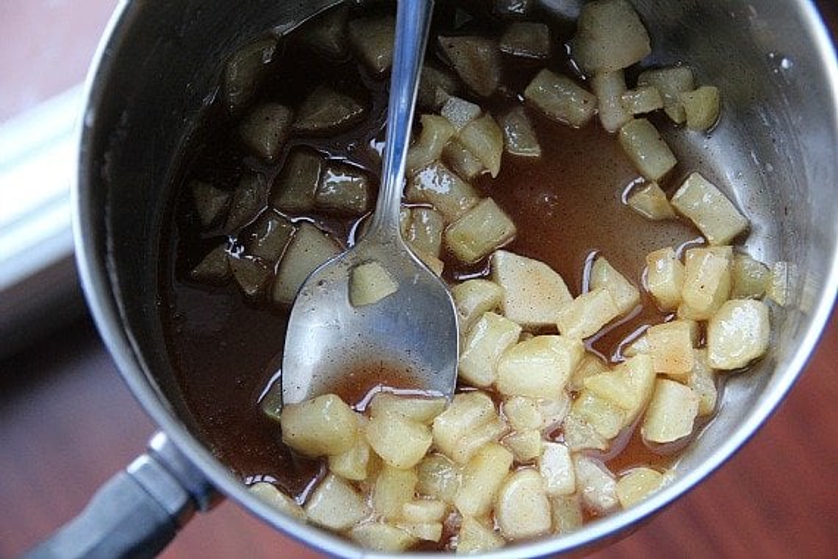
Query: How far do you reckon the cooked apple piece at (529, 290) is from the pale yellow apple cube at (538, 367)?
Result: about 0.019 metres
Query: Length of the pale yellow apple cube at (538, 367)?
Result: about 0.020 metres
Query: Quick one: is the cooked apple piece at (529, 290) under 0.033 metres wide? (yes/no)
Result: yes
Query: Let's figure out how wide the pale yellow apple cube at (538, 367) is.
Result: about 0.013 metres
